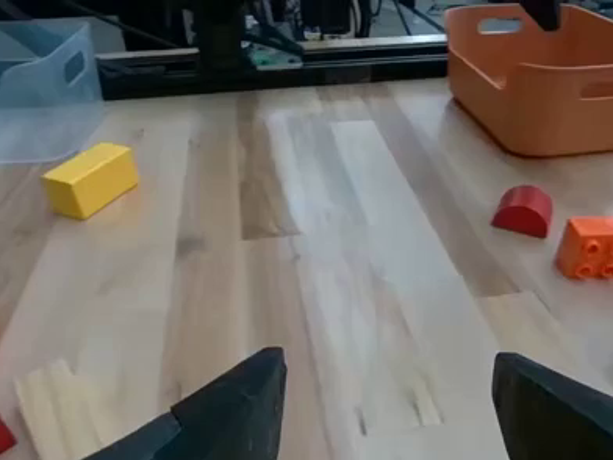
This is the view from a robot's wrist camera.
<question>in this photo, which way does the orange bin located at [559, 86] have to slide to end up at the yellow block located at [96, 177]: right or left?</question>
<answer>left</answer>
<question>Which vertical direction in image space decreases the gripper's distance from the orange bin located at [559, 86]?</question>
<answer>up</answer>
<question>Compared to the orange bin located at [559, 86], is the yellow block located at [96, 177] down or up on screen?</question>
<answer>down</answer>
